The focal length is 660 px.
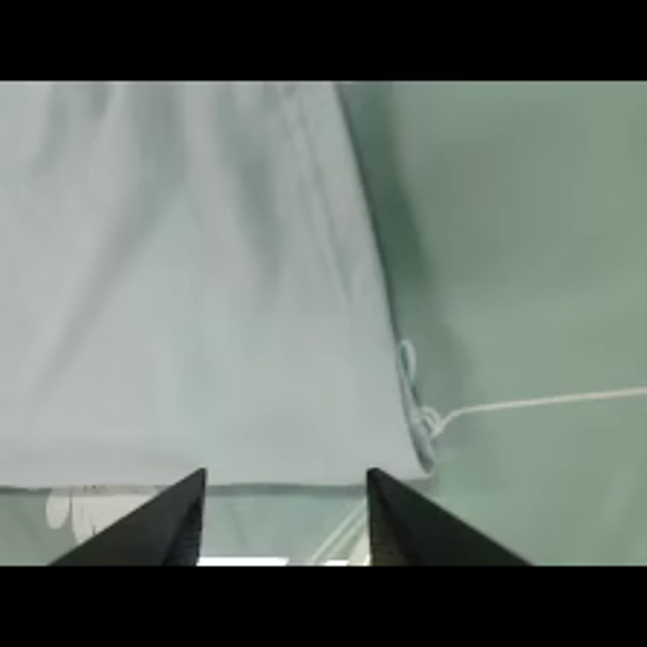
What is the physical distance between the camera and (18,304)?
0.332 metres

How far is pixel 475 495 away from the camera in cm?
23.6

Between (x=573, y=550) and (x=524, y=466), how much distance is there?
0.107 feet

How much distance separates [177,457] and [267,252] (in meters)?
0.112

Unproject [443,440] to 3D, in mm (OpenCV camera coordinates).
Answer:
(58, 29, 235)

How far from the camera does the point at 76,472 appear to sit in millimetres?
351

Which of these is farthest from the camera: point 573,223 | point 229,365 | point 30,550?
point 30,550

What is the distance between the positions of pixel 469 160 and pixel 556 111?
0.089 ft

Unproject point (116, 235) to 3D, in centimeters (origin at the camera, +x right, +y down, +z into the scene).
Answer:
(-7.1, -5.3, 28.5)

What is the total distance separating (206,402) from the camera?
0.943 ft

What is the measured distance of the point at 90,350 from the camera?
0.316 metres

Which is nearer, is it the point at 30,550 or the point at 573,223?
the point at 573,223

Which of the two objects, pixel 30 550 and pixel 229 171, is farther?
pixel 30 550

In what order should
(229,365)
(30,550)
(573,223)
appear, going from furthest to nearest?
(30,550) > (229,365) > (573,223)

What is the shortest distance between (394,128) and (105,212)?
133mm

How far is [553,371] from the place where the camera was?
0.683 feet

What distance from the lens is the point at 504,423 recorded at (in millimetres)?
222

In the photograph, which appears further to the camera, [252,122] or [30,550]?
[30,550]

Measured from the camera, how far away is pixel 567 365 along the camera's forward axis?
0.205 metres

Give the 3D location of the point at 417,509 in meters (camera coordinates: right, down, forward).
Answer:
(0.033, 0.037, 0.161)

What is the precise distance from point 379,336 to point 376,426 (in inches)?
1.35

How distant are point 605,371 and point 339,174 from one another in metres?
0.106

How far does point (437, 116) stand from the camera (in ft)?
0.675
